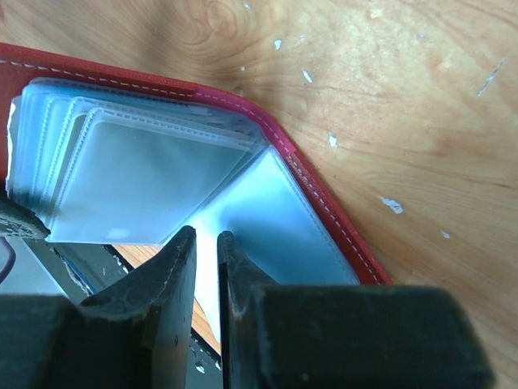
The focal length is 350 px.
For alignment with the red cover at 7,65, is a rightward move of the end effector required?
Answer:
no
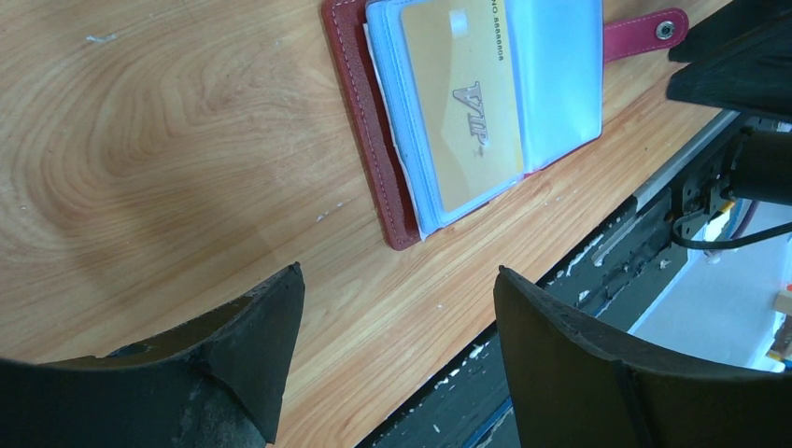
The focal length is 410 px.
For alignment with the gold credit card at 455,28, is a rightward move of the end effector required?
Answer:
yes
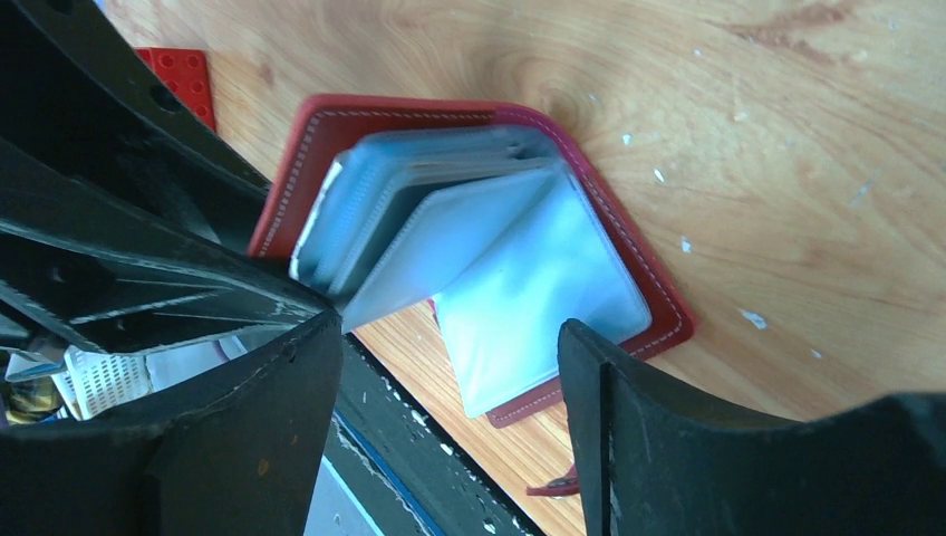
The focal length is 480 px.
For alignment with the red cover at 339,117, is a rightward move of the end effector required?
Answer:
no
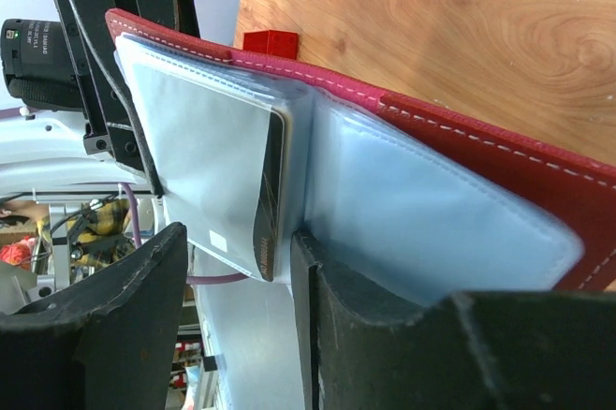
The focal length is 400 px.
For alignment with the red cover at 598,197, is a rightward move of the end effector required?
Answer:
yes
